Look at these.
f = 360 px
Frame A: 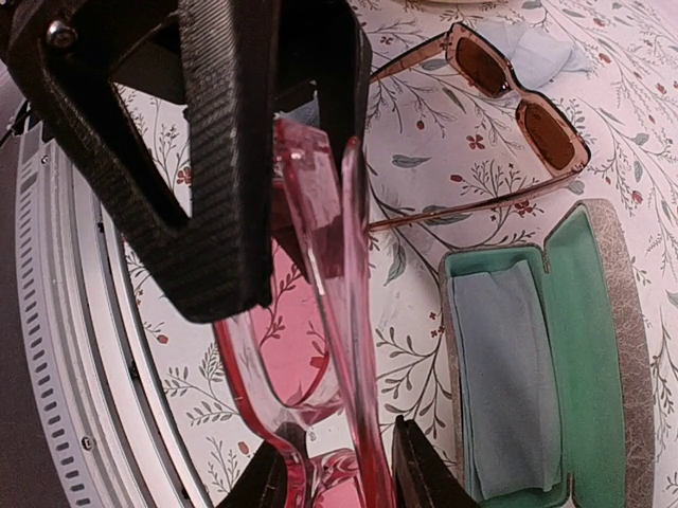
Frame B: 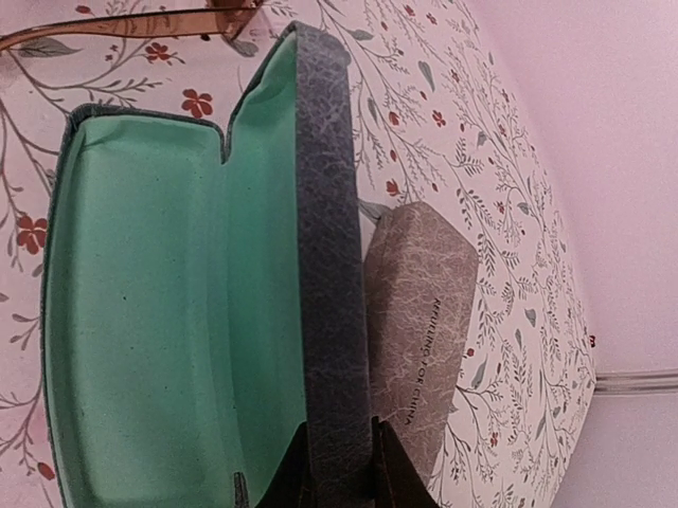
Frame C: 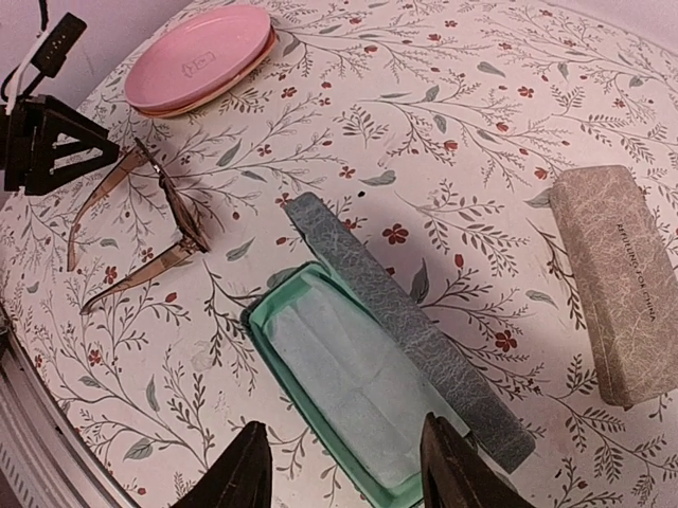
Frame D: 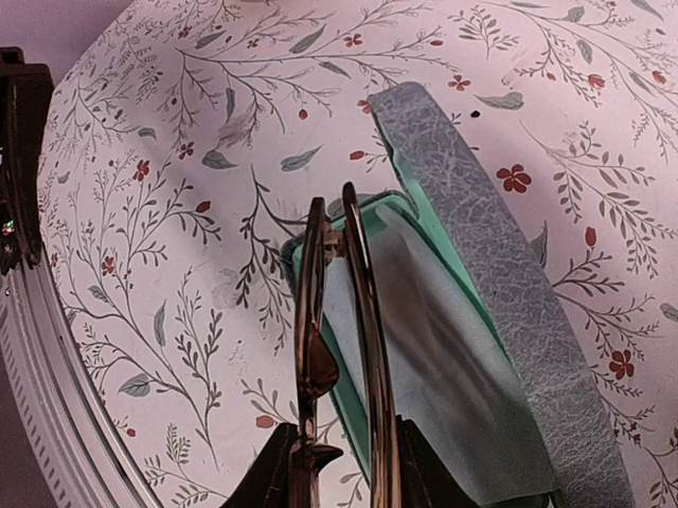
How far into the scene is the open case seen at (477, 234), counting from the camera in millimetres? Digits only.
79
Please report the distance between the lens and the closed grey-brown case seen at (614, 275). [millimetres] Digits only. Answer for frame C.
175
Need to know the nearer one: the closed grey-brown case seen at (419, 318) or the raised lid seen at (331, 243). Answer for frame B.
raised lid
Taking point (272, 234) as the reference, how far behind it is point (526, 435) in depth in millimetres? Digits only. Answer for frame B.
190
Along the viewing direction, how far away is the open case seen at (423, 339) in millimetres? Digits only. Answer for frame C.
137
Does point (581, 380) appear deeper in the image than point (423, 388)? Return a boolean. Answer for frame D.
False
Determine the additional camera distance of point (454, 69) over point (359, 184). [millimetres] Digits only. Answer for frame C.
42
